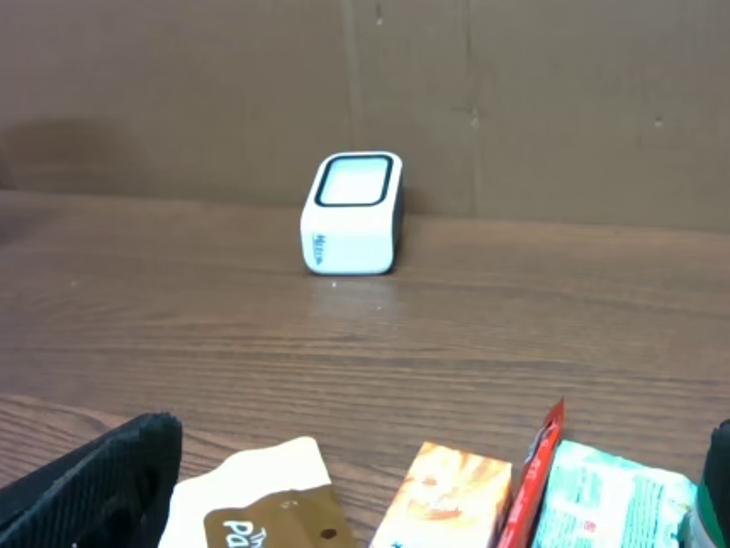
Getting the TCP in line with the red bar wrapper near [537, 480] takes 4.5 centimeters to the right and 15.2 centimeters down.
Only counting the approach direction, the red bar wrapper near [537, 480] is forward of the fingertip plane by 13.0 centimeters.
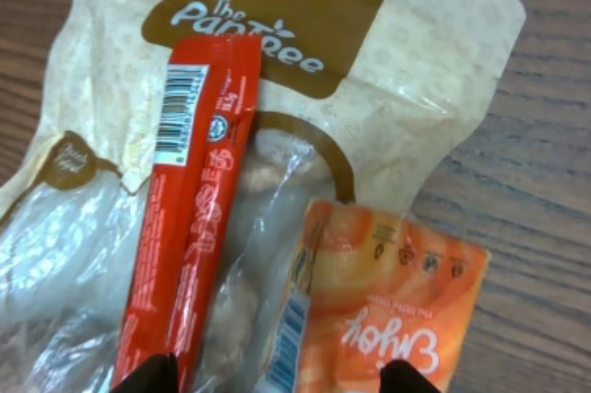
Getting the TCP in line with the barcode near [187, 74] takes 2.9 centimeters to the left and 4.1 centimeters up.
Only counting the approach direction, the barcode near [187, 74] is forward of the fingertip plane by 8.4 centimeters.
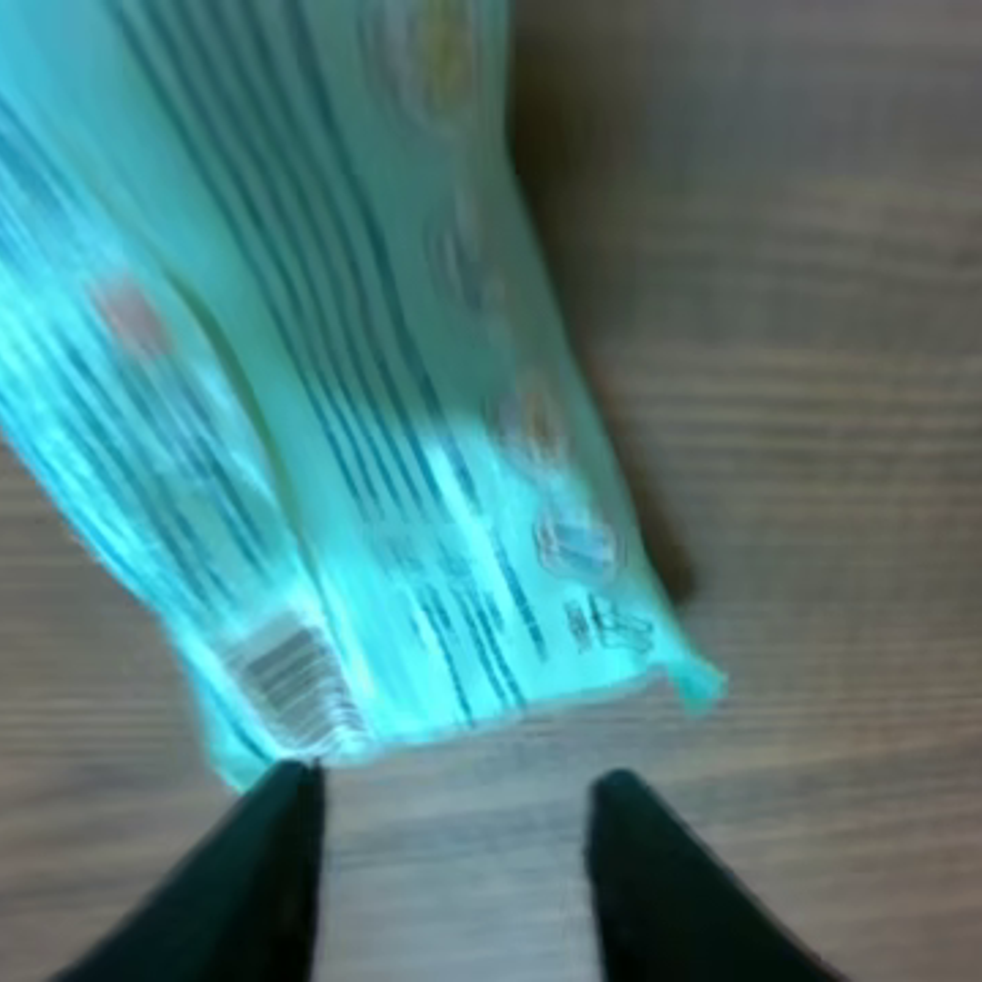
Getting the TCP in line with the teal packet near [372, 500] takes 1.1 centimeters to the left and 2.6 centimeters up.
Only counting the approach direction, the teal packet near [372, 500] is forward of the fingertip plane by 2.4 centimeters.
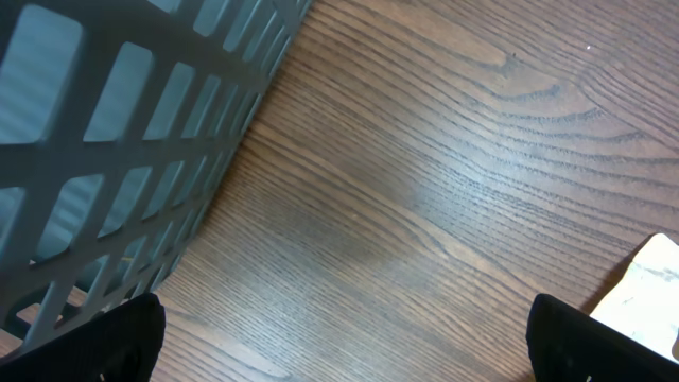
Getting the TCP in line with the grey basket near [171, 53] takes 4.8 centimeters to the left and 6.5 centimeters up.
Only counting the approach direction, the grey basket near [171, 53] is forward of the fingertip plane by 3.5 centimeters.
